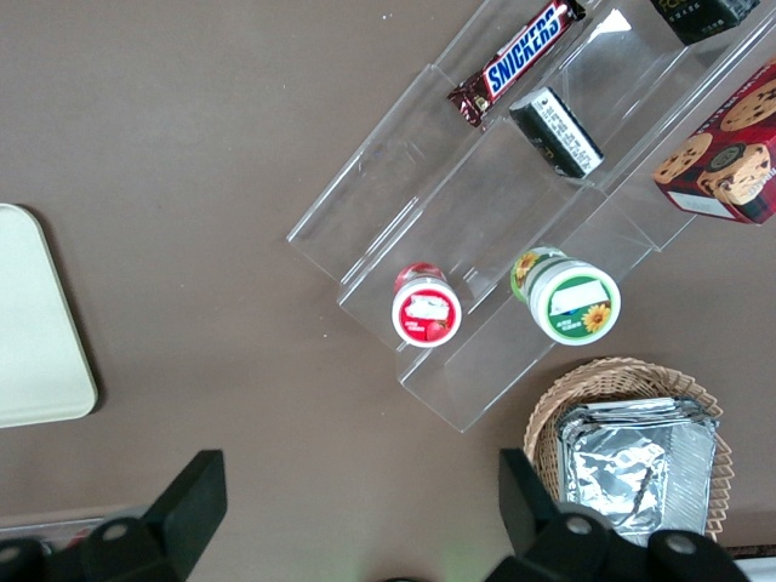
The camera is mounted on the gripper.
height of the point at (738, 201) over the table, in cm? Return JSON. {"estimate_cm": 23.3}
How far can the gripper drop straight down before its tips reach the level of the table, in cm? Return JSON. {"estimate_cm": 38.9}
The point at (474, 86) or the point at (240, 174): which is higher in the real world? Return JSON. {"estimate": "point at (474, 86)"}
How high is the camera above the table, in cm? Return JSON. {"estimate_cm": 52.4}
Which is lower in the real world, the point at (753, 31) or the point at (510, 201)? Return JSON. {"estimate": "point at (510, 201)"}
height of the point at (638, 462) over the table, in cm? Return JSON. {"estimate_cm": 5.3}
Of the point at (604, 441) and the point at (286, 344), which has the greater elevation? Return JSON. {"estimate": "point at (604, 441)"}
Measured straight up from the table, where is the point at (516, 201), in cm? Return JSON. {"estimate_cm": 7.3}
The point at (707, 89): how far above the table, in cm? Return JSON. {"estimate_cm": 14.8}
